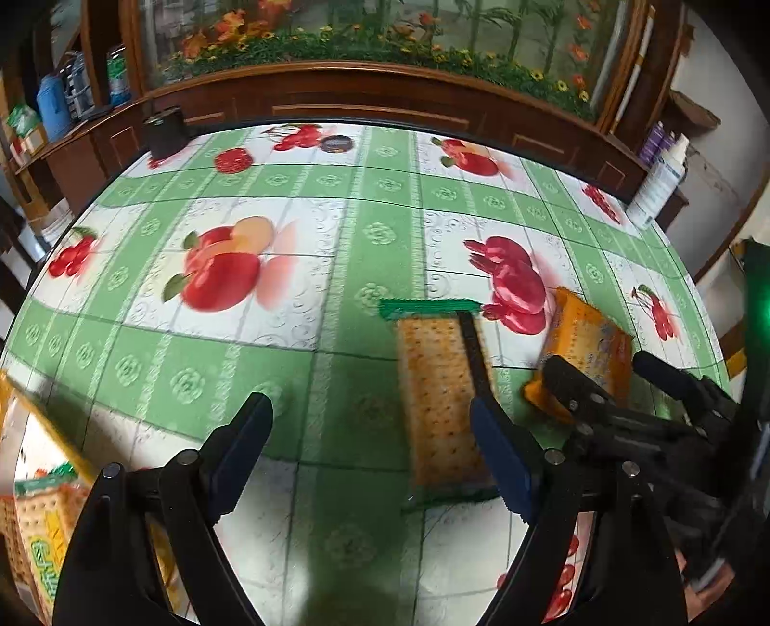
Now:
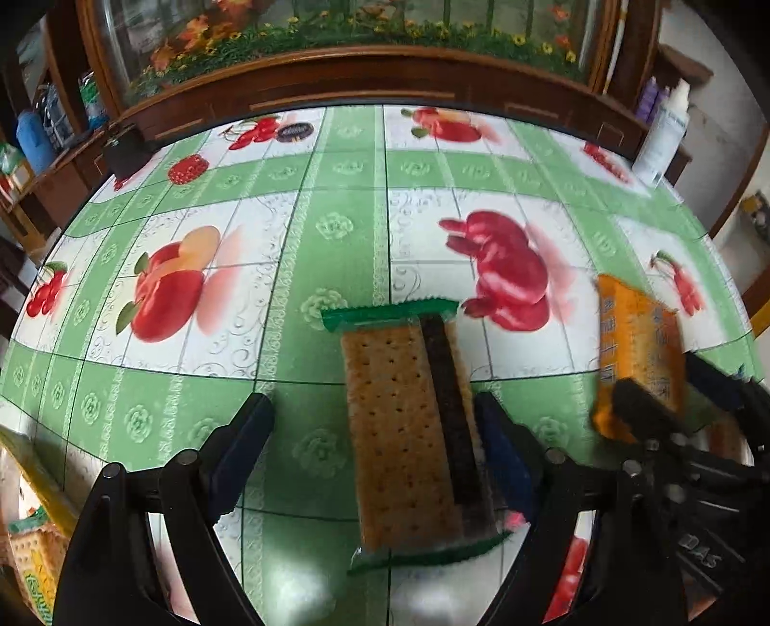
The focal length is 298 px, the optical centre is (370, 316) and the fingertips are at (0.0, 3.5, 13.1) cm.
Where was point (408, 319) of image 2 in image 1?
[448, 312]
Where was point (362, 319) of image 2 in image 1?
[412, 309]
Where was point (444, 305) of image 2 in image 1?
[472, 305]
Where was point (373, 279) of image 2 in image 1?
[412, 280]
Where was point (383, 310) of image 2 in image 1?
[427, 304]
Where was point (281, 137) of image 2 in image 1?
[324, 147]
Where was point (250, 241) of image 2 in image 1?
[304, 236]
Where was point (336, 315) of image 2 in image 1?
[389, 304]
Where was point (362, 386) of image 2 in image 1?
[415, 358]
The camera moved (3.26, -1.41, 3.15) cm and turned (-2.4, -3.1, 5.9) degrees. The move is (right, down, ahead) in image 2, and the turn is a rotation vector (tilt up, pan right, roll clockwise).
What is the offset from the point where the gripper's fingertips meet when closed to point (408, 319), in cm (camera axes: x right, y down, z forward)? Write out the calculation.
In image 1: (448, 312)
Lens distortion: small
Corrected for the turn = (448, 312) rotated by (2.4, 3.1, -5.9) degrees = (464, 290)
Shift in x = 464 - 408 = 56 px
Pixels from centre = 464 - 370 = 94 px
Depth = (focal length * move right - pixels from centre * move ahead) / shift = (298 * 3.26 - 94 * 3.15) / 56 = (971.48 - 296.1) / 56 = 675.38 / 56 = 12.1 cm
Right of the camera = (x - centre x) * depth / focal length = (408 - 370) * 12.1 / 298 = 1.5 cm
Down from the camera = (y - centre y) * depth / focal length = (319 - 316) * 12.1 / 298 = 0.1 cm
Offset = (right, down, depth) - fingertips = (1.5, 0.1, 12.1) - (0.0, 3.5, 13.1) = (1.5, -3.4, -1.0) cm
Between the fingers? no
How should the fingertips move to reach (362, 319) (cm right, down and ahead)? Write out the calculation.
In image 1: (412, 309)
Lens distortion: small
Corrected for the turn = (412, 309) rotated by (2.4, 3.1, -5.9) degrees = (427, 291)
Shift in x = 427 - 362 = 65 px
Pixels from centre = 427 - 370 = 57 px
Depth = (focal length * move right - pixels from centre * move ahead) / shift = (298 * 3.26 - 57 * 3.15) / 65 = (971.48 - 179.55) / 65 = 791.93 / 65 = 12.2 cm
Right of the camera = (x - centre x) * depth / focal length = (362 - 370) * 12.2 / 298 = -0.3 cm
Down from the camera = (y - centre y) * depth / focal length = (319 - 316) * 12.2 / 298 = 0.1 cm
Offset = (right, down, depth) - fingertips = (-0.3, 0.1, 12.2) - (0.0, 3.5, 13.1) = (-0.3, -3.4, -0.9) cm
Between the fingers? no
